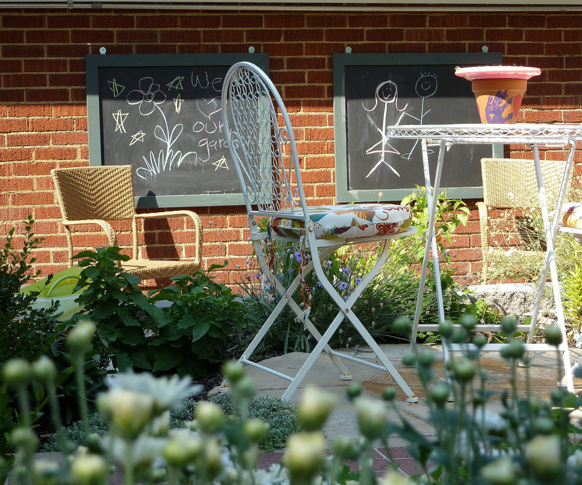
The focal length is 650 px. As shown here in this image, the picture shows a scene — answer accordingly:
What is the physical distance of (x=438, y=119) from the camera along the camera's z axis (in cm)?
498

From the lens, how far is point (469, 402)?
2.15 metres

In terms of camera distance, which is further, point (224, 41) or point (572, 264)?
point (224, 41)

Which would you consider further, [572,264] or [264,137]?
[572,264]

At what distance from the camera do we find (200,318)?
2559 mm

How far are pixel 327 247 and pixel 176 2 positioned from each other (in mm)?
3094

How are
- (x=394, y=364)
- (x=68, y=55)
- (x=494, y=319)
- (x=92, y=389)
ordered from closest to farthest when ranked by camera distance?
(x=92, y=389) → (x=394, y=364) → (x=494, y=319) → (x=68, y=55)

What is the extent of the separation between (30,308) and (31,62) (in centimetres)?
317

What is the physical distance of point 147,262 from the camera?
13.0ft

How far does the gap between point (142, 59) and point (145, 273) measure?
1.81m

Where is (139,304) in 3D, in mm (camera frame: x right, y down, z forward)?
(-580, 236, 2484)

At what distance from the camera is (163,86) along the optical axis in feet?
15.4

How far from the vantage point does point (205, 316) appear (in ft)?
8.41

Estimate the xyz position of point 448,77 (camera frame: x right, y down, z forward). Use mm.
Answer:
(1207, -1263, 4969)

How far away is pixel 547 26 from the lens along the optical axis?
5121mm

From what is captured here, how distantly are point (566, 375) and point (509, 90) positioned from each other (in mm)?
1090

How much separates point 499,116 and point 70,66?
3.30 m

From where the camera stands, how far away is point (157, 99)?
4.70m

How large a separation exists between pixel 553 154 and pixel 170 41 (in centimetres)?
314

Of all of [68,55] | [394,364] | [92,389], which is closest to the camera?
[92,389]

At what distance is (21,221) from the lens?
4688 mm

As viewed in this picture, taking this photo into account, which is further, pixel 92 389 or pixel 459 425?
pixel 92 389

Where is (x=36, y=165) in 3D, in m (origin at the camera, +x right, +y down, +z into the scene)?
(-1.85, -0.56, 4.70)
